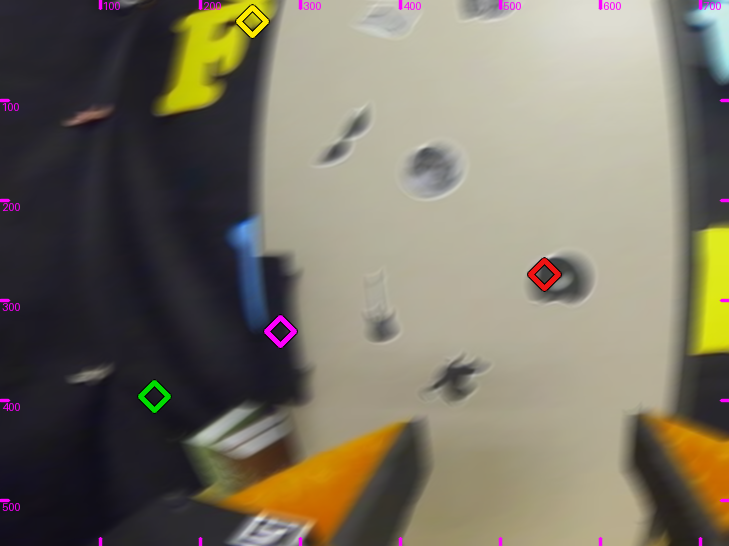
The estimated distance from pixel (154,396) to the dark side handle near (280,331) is 31 inches.
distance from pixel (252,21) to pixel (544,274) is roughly 38 inches
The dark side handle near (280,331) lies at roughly 15 inches from the camera.
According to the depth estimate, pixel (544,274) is 12 inches from the camera.
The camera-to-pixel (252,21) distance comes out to 34 inches.
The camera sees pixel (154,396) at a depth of 38 inches.
